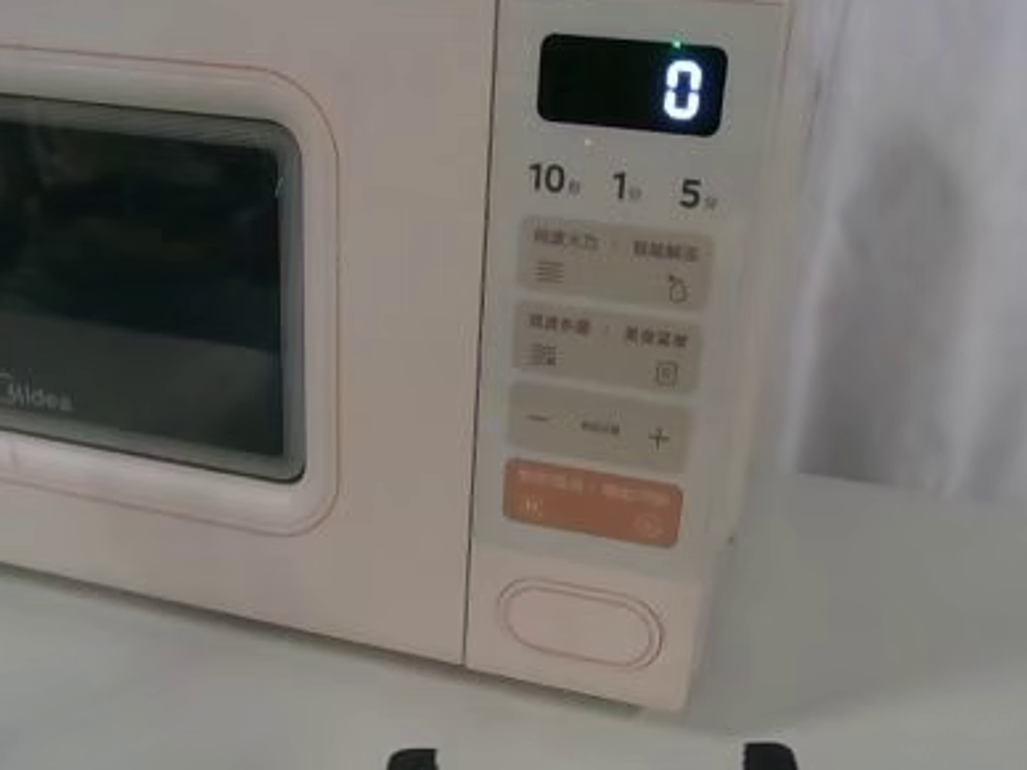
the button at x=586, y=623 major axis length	5.9 cm.
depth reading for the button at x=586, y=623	35.9 cm.
